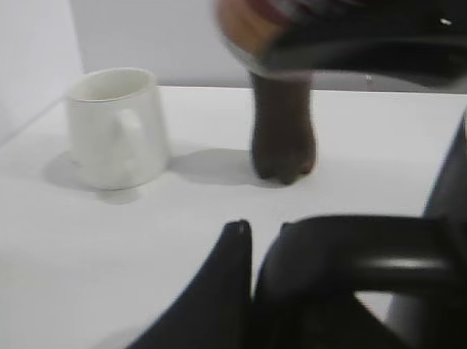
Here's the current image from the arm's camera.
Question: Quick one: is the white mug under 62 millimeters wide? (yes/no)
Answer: No.

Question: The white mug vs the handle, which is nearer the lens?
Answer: handle

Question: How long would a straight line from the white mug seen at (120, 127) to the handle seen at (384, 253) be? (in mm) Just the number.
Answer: 377

